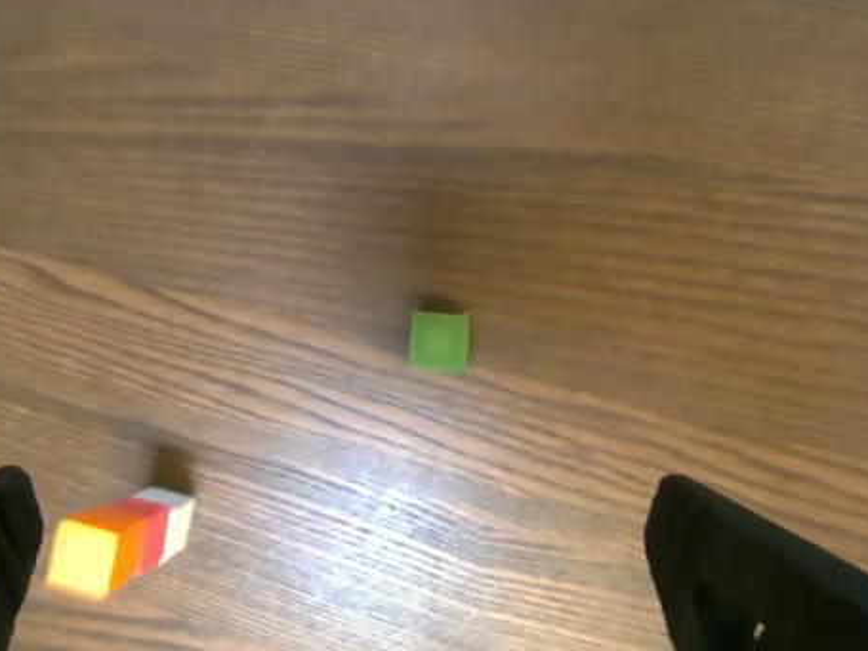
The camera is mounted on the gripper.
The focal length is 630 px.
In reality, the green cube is 27 mm wide.
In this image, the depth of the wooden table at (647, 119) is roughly 307 mm.
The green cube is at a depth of 290 mm.
